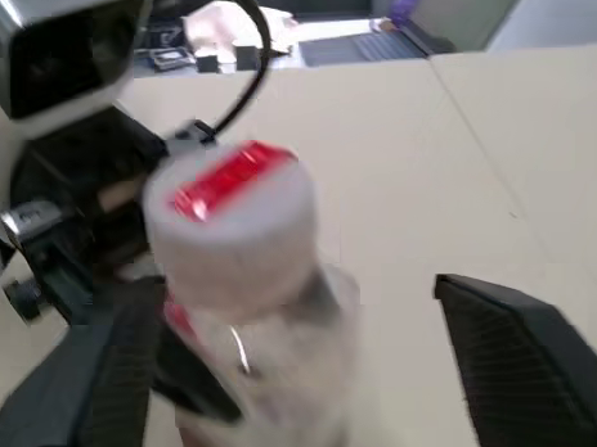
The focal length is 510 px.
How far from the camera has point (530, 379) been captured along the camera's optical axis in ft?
0.24

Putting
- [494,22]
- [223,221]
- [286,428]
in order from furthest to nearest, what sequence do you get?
[494,22] > [286,428] > [223,221]

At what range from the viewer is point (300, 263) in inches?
4.12

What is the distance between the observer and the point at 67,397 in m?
0.06

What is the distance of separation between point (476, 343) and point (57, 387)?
0.07m

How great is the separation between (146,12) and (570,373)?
134 millimetres

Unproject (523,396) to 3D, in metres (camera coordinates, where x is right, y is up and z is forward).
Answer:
(0.032, -0.025, 0.075)

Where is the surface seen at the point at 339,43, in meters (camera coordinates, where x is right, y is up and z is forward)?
(0.081, 0.368, 1.060)

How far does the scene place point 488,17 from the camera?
2.888ft

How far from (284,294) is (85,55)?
0.302ft

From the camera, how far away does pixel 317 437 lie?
139 millimetres

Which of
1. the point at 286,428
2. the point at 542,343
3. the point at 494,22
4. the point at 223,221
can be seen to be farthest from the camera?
the point at 494,22

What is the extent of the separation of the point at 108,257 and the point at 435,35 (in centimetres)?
95.4

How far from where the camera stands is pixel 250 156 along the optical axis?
0.11 m

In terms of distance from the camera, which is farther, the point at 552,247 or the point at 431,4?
the point at 431,4

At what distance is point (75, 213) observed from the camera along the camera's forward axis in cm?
15.2

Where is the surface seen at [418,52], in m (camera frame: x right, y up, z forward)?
(0.228, 0.327, 1.004)

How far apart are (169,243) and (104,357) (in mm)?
36

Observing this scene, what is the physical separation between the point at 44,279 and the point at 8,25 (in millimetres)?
73

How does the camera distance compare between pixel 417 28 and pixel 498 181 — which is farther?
pixel 417 28

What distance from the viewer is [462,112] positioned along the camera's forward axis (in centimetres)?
52.4

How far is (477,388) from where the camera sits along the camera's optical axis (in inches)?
3.47

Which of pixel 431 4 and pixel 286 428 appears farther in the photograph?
pixel 431 4
